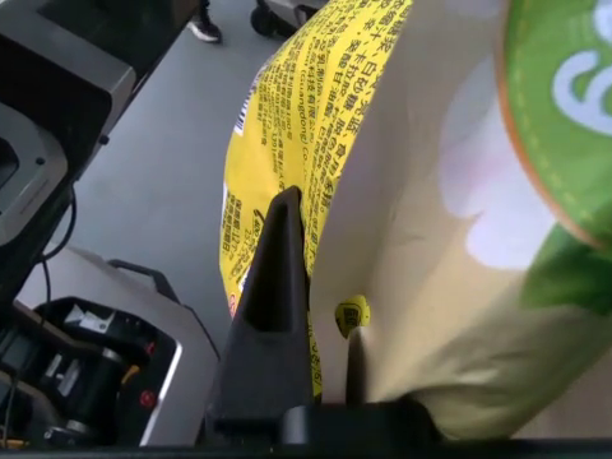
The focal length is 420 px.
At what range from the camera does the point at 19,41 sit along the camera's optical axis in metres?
0.358

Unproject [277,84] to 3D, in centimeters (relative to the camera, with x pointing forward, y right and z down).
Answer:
(13.1, -0.9, -4.6)

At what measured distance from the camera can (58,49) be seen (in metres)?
0.377

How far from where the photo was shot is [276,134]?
5.08 inches

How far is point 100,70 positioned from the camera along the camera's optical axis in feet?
1.286

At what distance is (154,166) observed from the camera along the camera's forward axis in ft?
4.763

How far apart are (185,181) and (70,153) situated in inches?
43.53

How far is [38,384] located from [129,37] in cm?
67.3

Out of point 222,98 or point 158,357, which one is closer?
point 158,357

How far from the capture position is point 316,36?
0.394 feet

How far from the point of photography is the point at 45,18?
0.384 meters

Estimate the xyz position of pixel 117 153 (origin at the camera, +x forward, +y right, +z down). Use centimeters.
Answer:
(143.9, -66.6, -26.9)

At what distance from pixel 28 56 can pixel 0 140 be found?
9.0 cm

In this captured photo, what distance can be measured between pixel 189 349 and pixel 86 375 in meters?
0.208

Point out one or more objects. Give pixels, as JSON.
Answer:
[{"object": "pouch", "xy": [436, 218]}]

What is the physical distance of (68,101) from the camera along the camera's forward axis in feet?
1.218

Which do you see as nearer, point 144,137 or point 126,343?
point 126,343
